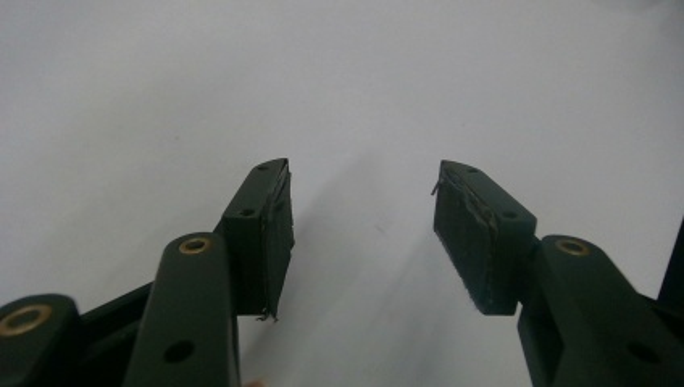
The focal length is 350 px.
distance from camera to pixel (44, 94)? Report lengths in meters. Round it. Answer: 0.14 m
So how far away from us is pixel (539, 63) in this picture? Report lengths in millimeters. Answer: 178 mm
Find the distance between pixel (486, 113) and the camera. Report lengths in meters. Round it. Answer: 0.16 m
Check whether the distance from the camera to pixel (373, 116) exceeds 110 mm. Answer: Yes
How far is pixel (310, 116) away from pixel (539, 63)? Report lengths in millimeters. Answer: 123 mm
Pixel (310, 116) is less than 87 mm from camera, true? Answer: No
